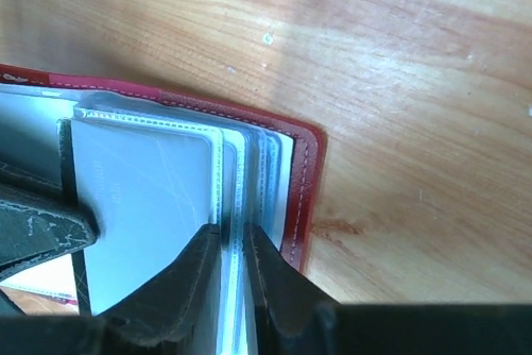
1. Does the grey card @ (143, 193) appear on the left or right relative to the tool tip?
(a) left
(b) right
(a)
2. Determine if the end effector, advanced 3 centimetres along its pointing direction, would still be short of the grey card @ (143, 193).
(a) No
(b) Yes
(a)
